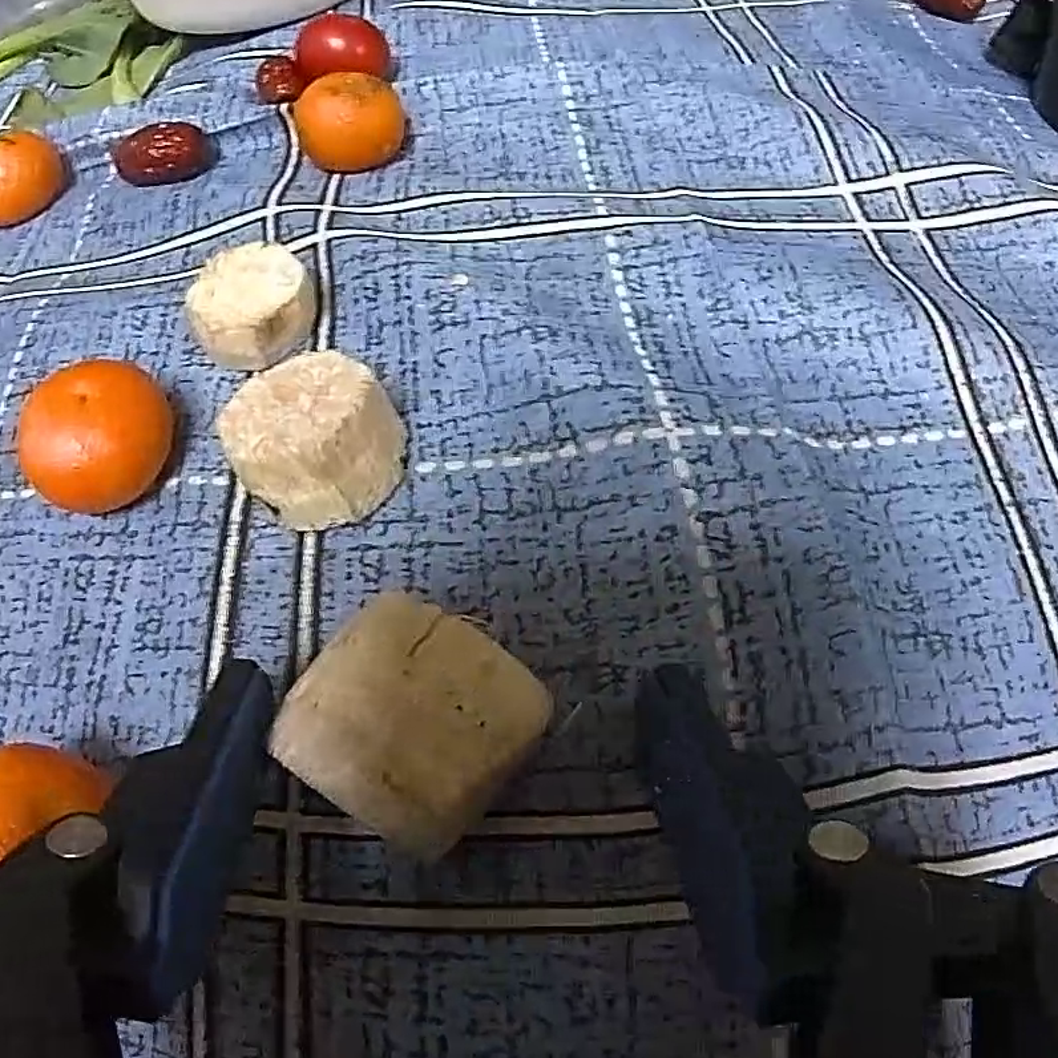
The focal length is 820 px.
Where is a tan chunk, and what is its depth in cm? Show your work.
Pixel: (418, 721)
Edge pixels: (339, 809), (485, 631)
Span in pixels = √((485 - 339)² + (809 - 631)²) = 230 px
Real span ≈ 3.1 cm
Depth = focal length · real span / span in pixels = 820 · 3.1 / 230 = 11.1 cm
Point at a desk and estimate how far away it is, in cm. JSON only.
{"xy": [996, 415], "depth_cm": 14.5}
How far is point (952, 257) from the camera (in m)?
0.174
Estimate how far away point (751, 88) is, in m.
0.229
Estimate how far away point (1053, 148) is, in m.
0.195
